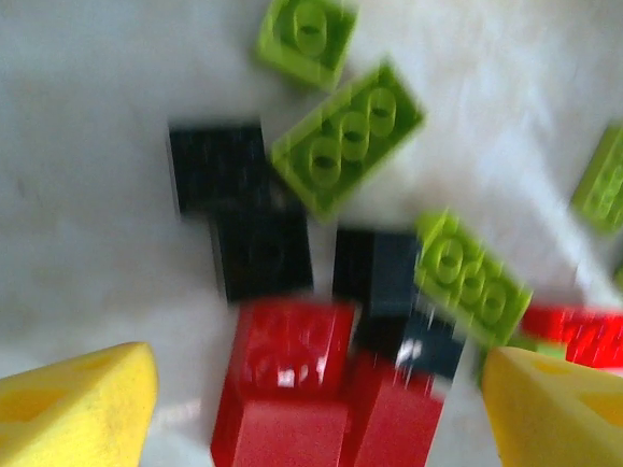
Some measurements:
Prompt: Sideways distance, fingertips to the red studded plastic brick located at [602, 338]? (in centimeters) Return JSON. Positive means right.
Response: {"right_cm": 14.4}

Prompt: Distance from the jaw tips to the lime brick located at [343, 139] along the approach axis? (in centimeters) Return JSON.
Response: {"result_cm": 8.9}

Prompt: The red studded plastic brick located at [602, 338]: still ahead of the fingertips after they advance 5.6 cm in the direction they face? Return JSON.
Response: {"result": true}

